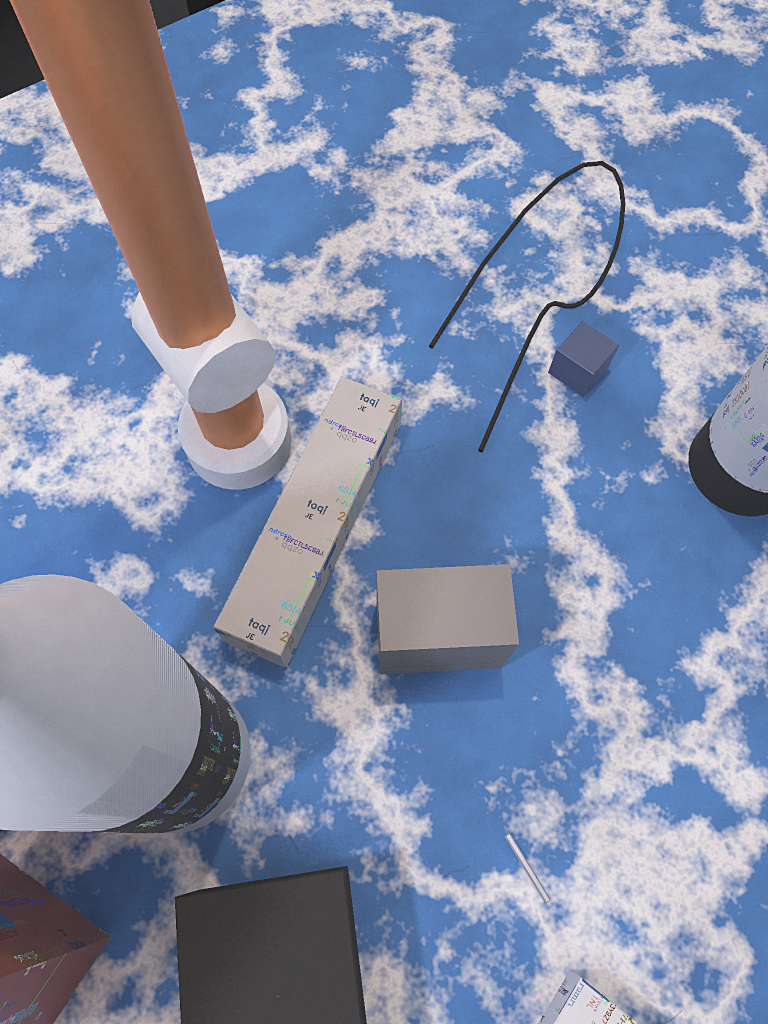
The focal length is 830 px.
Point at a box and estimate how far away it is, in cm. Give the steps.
Pixel: (310, 523)
Opposite edges: (248, 651), (371, 387)
Apparent size = sqrt((371 - 248)^2 + (651 - 387)^2) = 291 px
Real size: about 19.1 cm
Depth = focal length * real size / apparent size = 830 * 19.1 / 291 = 54.5 cm
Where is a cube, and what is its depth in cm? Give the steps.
Pixel: (582, 358)
Opposite edges: (565, 383), (599, 333)
Apparent size = sqrt((599 - 565)^2 + (383 - 333)^2) = 60 px
Real size: about 4.2 cm
Depth = focal length * real size / apparent size = 830 * 4.2 / 60 = 58.1 cm
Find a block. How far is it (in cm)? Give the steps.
Pixel: (445, 618)
Opposite edges: (378, 622), (515, 615)
Apparent size = sqrt((515 - 378)^2 + (622 - 615)^2) = 137 px
Real size: about 7.8 cm
Depth = focal length * real size / apparent size = 830 * 7.8 / 137 = 47.3 cm
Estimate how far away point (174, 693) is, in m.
0.315
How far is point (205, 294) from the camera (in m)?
0.396
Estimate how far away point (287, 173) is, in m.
0.673
